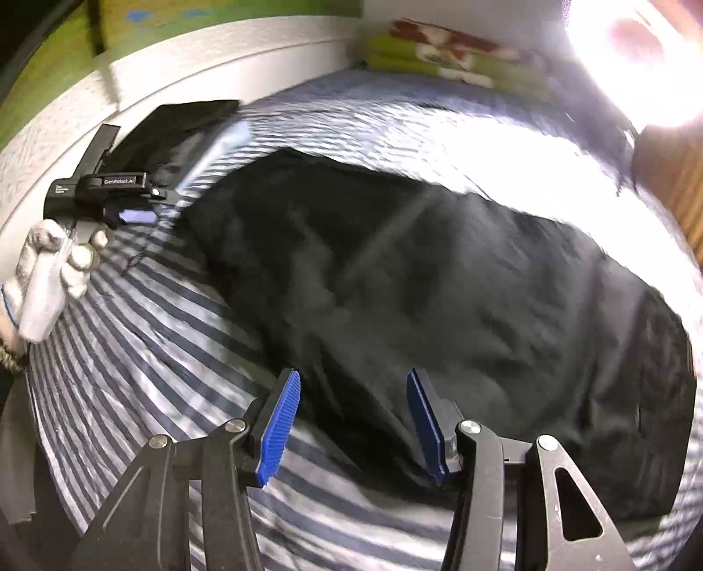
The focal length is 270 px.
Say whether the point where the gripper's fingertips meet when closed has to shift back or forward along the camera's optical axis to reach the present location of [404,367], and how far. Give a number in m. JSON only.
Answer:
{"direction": "forward", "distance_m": 0.035}

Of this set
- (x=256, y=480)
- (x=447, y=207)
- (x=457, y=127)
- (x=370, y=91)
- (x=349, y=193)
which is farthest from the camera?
(x=370, y=91)

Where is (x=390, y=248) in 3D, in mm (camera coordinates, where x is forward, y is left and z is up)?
(221, -32, 47)

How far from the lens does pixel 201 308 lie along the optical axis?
227 millimetres

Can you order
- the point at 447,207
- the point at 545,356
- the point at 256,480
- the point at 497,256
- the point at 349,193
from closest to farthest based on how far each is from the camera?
the point at 256,480, the point at 545,356, the point at 497,256, the point at 447,207, the point at 349,193

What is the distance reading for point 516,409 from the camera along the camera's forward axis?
13.6 centimetres

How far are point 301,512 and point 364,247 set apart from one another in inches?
8.09

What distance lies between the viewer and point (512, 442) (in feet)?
0.226

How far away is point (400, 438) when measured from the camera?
14.0 cm

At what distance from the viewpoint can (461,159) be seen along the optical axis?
13.01 inches

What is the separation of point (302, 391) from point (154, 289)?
226mm

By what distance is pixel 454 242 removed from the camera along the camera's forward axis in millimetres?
212

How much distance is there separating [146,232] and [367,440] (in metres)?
0.432

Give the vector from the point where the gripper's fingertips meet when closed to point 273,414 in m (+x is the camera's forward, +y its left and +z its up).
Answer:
(-0.045, 0.028, -0.001)

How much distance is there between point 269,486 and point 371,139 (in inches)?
18.52

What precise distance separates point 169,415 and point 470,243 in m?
0.286

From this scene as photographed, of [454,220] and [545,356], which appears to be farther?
[454,220]

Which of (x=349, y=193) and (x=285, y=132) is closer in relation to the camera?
(x=349, y=193)

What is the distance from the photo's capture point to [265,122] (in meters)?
0.521

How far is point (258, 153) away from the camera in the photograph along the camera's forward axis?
1.337 ft

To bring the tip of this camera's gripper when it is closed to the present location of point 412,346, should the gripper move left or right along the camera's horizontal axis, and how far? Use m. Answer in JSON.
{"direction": "right", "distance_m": 0.039}

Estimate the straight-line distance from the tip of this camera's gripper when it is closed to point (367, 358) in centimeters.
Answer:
4.3

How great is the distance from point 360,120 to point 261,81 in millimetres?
662

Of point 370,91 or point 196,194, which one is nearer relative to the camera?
point 196,194

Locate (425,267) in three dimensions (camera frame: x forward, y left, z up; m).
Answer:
(0.205, -0.057, 0.029)

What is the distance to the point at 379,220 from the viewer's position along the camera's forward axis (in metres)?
0.242

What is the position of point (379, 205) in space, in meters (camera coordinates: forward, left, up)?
(0.255, -0.027, 0.099)
